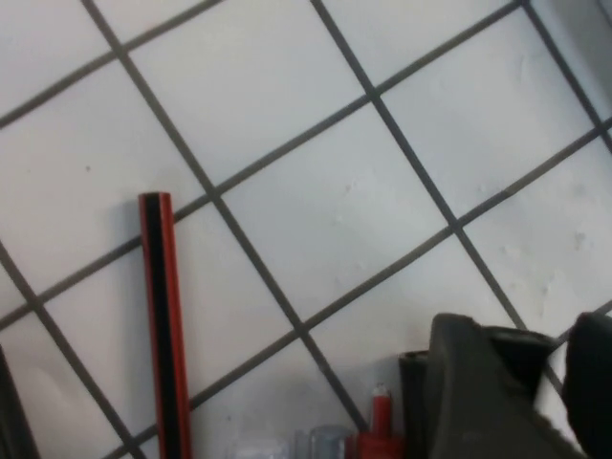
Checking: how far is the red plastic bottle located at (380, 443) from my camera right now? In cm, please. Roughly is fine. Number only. 13
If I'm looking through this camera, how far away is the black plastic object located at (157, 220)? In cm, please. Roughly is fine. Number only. 13
